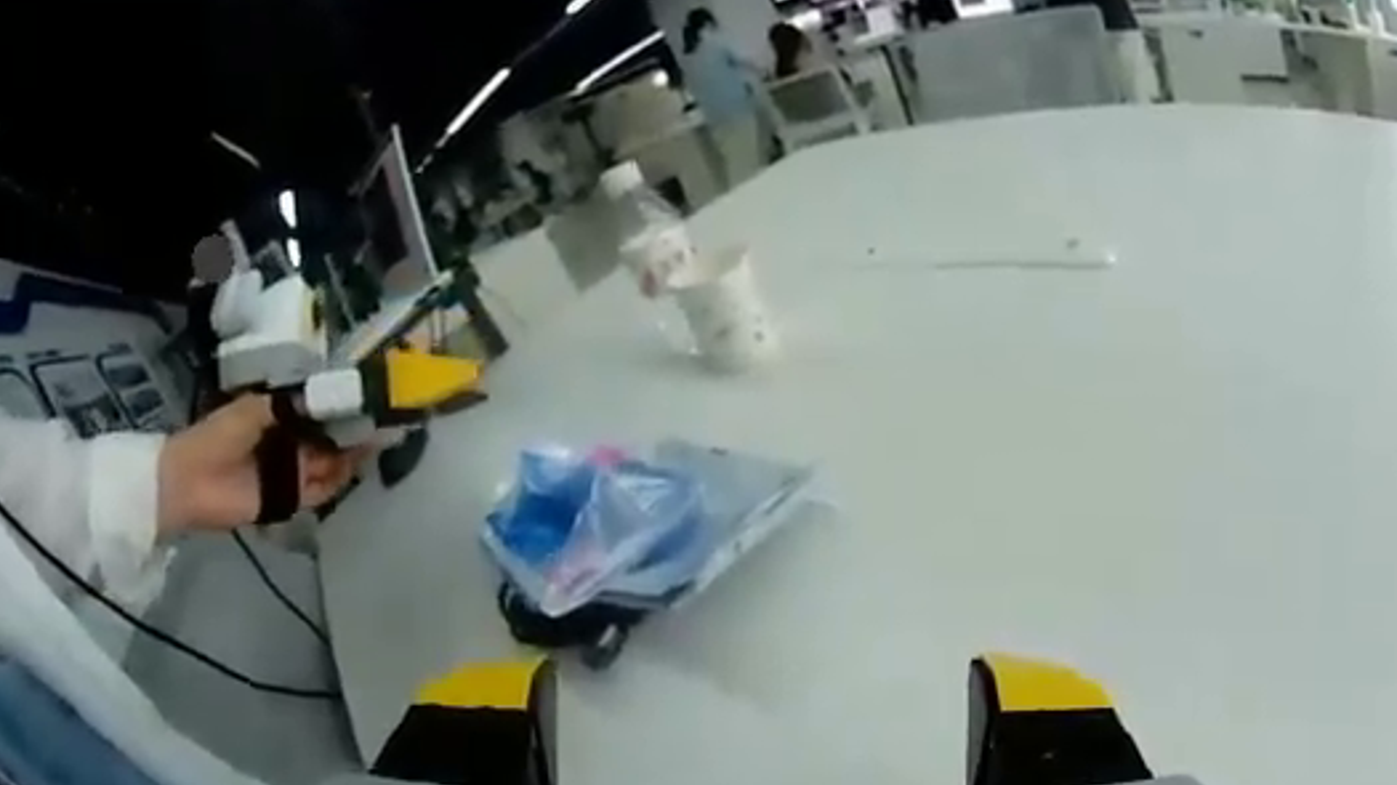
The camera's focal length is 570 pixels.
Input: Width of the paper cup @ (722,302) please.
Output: 5.6cm.
